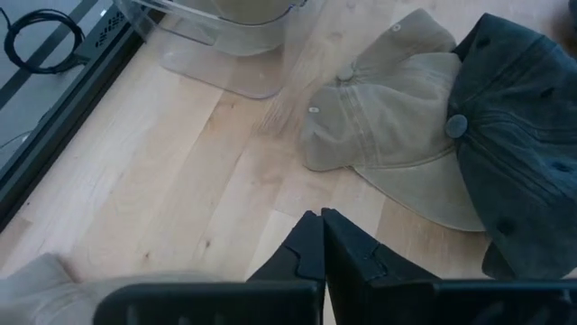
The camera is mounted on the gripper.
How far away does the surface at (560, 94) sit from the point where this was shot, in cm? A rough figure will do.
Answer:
21 centimetres.
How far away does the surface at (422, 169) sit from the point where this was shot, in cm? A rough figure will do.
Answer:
25 centimetres.
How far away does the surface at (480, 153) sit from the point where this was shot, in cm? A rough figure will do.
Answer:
20 centimetres.
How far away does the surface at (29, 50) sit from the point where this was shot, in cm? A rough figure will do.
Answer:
130 centimetres.
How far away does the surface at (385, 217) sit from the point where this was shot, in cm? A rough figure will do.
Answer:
26 centimetres.
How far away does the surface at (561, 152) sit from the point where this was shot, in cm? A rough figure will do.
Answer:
21 centimetres.
